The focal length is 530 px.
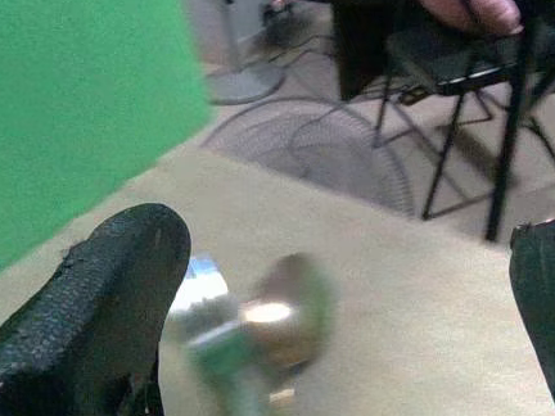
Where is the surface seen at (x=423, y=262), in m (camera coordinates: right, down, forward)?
(0.074, 0.028, 0.262)

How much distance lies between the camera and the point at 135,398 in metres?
0.078

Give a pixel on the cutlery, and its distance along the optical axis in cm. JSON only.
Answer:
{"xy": [251, 334], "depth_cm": 23.2}

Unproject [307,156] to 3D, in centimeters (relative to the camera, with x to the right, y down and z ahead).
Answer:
(4.8, -8.1, 82.0)

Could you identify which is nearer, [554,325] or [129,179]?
[554,325]

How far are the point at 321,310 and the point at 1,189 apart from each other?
0.185 meters

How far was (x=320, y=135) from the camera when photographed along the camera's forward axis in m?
0.820

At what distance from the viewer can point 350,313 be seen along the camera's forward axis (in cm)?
24.6

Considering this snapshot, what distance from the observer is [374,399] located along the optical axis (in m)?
0.211

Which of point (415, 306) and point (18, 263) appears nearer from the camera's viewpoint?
point (415, 306)

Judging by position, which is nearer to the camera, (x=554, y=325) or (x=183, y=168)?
(x=554, y=325)

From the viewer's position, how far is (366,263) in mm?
269

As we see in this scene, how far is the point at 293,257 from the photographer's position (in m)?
0.266

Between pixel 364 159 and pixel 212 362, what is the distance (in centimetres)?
65.8

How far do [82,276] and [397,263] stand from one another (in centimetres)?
21.4

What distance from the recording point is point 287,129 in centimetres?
79.8

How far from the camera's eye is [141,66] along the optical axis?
1.091 ft

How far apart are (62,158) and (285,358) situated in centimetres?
18.0
